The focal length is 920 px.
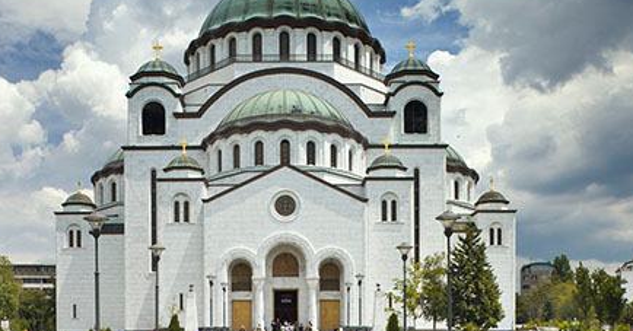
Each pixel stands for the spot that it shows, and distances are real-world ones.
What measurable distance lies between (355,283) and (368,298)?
1.28 metres

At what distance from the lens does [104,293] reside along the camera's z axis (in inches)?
2408

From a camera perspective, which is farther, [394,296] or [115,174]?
[115,174]

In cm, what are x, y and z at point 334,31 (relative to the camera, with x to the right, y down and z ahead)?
(129, -961, 6658)

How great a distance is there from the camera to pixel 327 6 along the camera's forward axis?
67.7m

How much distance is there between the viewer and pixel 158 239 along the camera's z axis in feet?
192

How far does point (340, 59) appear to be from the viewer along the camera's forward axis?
2624 inches

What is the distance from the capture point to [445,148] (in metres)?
63.1

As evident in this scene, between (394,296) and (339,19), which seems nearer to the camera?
(394,296)

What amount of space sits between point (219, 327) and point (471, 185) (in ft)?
89.4

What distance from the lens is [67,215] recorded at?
2488 inches

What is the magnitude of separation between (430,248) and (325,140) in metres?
9.76

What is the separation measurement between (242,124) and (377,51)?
1662 centimetres

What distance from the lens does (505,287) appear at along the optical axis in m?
60.9

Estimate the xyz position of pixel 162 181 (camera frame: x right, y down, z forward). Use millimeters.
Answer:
(-9692, 1004, 57703)

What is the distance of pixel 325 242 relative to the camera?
183 feet

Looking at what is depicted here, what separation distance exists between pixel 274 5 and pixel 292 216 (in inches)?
711

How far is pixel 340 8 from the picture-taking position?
6843 centimetres

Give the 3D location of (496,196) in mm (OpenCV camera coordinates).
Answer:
(12245, 2095, 63266)

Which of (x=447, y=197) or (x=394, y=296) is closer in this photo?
(x=394, y=296)

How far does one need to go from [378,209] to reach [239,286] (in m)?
9.87
